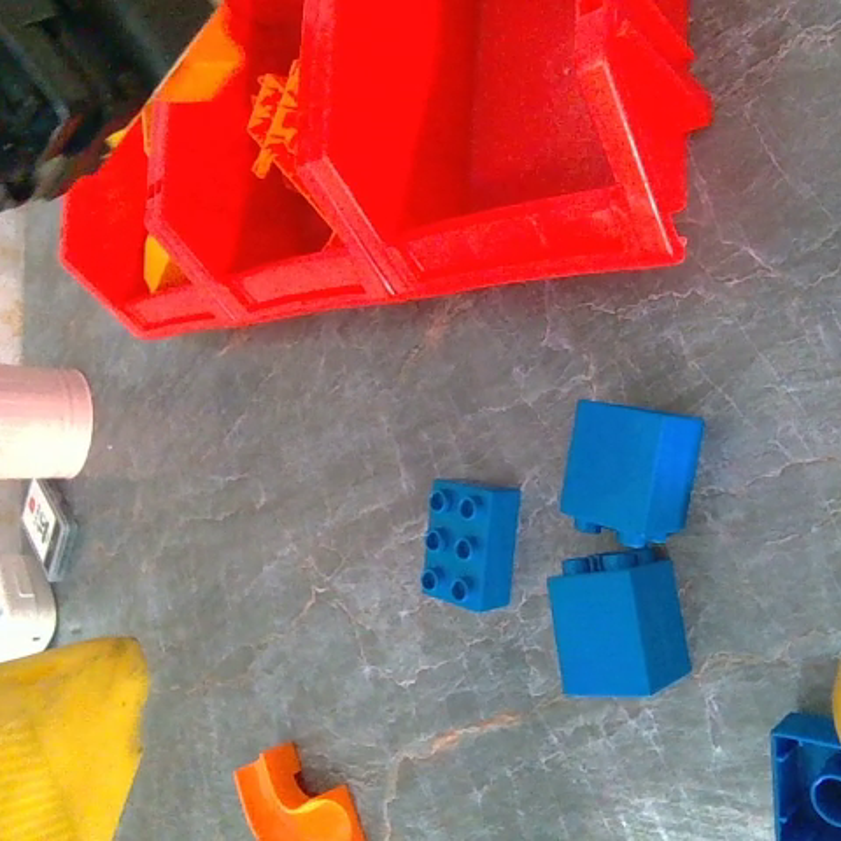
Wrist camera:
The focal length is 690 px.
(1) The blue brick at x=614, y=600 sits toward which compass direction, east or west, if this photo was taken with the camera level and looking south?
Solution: west
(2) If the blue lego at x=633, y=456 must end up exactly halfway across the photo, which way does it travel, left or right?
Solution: left
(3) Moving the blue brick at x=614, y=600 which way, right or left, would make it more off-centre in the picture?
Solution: right
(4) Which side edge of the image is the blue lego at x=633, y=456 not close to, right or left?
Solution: left
